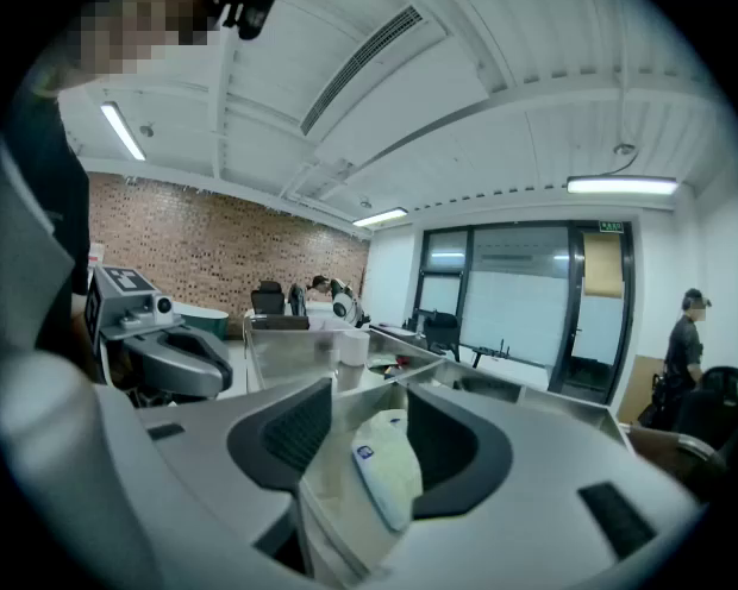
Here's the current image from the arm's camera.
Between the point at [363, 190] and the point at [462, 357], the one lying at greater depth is the point at [363, 190].
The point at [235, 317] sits 2.99 m from the camera.
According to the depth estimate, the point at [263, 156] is 1.95 m from the camera.
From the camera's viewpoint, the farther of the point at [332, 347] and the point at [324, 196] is the point at [324, 196].
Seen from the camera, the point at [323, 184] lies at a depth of 2.79 m.
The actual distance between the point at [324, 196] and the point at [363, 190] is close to 0.70 m.
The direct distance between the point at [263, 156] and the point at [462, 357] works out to 4.08 m.
